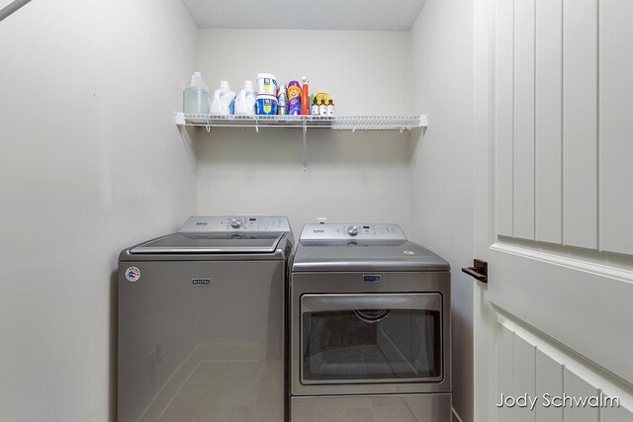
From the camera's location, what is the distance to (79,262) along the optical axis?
1106mm

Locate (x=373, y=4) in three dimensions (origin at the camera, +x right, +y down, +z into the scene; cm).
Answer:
(37, -134, 193)

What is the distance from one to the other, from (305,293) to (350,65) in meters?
1.75

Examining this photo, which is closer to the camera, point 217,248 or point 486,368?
point 486,368

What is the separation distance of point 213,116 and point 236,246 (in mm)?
965

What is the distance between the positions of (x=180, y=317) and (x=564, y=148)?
1468mm

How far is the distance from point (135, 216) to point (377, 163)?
1623mm

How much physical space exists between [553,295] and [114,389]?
1699mm

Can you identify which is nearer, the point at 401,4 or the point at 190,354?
the point at 190,354

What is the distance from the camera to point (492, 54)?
979 mm

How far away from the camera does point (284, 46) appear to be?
222 centimetres

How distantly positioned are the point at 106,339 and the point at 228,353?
0.52 meters

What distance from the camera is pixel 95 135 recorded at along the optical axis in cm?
117

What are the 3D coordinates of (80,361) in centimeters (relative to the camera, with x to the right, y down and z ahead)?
(-89, 57, 113)

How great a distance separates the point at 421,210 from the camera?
6.65ft

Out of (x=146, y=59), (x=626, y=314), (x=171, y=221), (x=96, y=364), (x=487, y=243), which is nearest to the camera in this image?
(x=626, y=314)

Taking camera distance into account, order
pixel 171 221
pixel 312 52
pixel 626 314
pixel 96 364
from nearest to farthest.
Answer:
pixel 626 314
pixel 96 364
pixel 171 221
pixel 312 52

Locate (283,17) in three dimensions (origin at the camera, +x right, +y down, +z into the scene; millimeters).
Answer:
(-230, -1343, 2068)

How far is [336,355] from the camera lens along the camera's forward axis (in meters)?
1.36

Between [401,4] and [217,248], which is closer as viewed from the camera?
[217,248]

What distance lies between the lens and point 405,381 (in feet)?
4.40

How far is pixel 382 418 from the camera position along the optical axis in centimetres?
133

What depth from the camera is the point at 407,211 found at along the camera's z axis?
2.28 m
